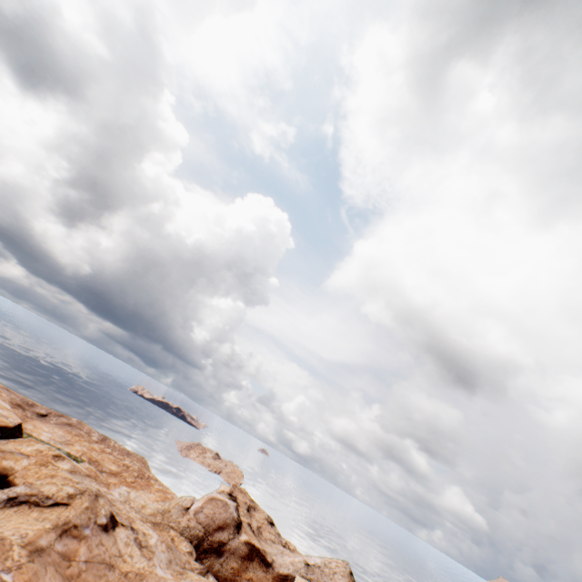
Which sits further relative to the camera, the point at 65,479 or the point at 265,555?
the point at 265,555

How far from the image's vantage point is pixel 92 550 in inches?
746

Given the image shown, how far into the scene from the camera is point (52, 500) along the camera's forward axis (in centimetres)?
1927

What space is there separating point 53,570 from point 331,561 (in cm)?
3776

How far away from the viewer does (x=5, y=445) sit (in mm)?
22422

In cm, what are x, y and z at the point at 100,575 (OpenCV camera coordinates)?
(-1191, 1776, 1819)

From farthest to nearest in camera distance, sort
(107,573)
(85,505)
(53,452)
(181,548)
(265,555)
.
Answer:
(265,555), (181,548), (53,452), (85,505), (107,573)

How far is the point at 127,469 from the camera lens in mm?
41188

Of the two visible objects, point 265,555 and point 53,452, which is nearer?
point 53,452

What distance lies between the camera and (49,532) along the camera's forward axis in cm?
1658

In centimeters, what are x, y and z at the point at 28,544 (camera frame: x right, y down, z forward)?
(-1336, 1290, 1482)

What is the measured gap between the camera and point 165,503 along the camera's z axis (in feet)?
126

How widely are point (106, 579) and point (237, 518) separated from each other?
2165 cm

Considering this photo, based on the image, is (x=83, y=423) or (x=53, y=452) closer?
(x=53, y=452)

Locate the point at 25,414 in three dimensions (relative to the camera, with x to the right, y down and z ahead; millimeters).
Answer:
(-32765, 15231, 35969)

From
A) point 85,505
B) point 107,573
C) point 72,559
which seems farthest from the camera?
point 85,505

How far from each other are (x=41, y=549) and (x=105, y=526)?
7717mm

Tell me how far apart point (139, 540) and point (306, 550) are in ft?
234

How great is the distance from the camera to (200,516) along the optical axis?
119 feet

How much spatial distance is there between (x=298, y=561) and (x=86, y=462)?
29116mm

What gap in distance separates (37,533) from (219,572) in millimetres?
25231

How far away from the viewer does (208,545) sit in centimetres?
3394

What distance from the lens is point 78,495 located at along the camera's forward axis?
2123 cm
